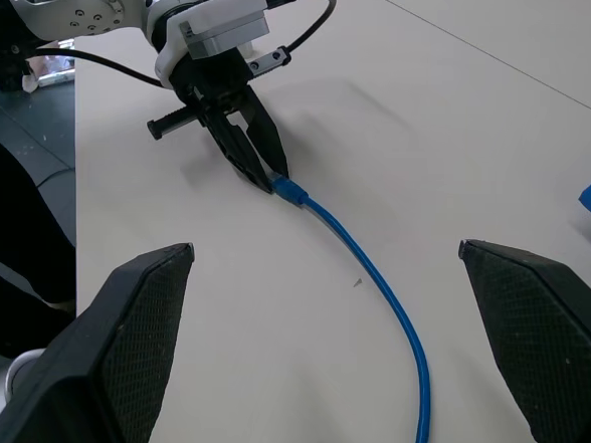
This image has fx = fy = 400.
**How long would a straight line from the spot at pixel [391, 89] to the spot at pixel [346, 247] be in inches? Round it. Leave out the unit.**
7

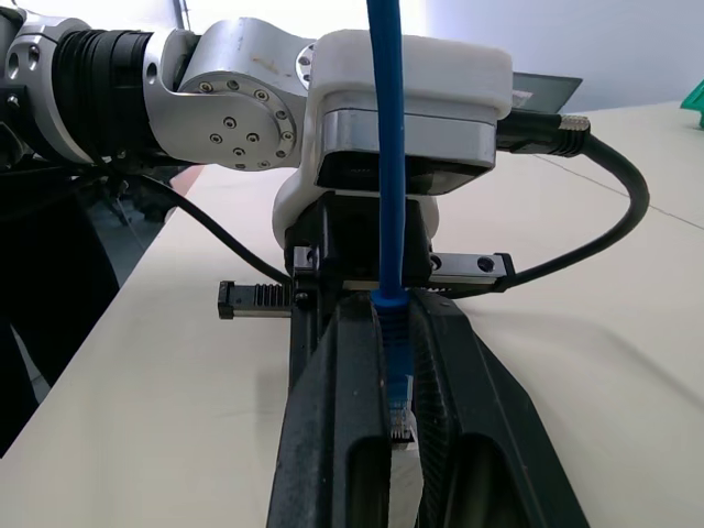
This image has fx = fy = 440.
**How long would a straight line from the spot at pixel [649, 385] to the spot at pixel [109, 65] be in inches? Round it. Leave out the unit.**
11

